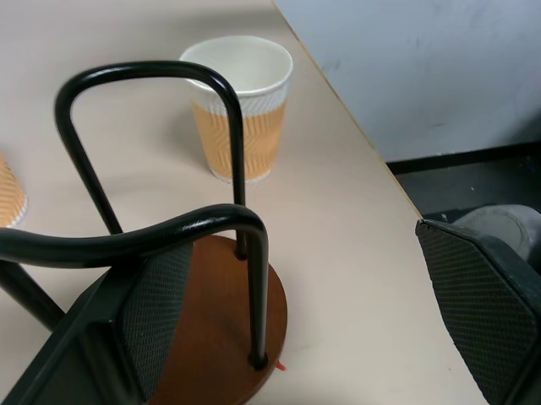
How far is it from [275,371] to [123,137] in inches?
8.84

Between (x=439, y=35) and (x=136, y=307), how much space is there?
1064 mm

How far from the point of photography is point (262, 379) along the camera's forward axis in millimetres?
163

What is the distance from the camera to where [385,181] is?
0.262 m

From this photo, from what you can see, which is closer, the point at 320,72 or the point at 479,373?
the point at 479,373

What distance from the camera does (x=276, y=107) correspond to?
21.2 cm

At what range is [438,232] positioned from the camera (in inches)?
3.61

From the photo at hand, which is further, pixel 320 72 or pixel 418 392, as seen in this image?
pixel 320 72

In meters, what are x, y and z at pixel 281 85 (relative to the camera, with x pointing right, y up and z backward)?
(0.007, 0.072, -0.200)

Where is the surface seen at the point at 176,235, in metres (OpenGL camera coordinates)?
(-0.020, -0.007, -0.073)

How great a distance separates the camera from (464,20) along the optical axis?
0.864 meters

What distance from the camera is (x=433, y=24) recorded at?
0.852 meters

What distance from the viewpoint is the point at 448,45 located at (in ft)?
2.994

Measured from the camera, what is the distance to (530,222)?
35.1 cm

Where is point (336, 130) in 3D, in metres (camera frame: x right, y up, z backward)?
(0.060, 0.068, -0.300)

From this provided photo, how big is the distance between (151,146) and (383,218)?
19.5 centimetres

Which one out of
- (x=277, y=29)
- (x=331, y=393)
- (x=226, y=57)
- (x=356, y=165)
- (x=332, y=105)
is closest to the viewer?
(x=331, y=393)

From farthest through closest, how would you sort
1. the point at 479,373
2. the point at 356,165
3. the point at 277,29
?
the point at 277,29
the point at 356,165
the point at 479,373

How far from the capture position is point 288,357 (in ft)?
0.581

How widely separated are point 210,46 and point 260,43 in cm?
3.5

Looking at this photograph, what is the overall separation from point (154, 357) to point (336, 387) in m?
0.128

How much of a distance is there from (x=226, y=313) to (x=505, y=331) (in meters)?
0.142

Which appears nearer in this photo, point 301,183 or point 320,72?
point 301,183
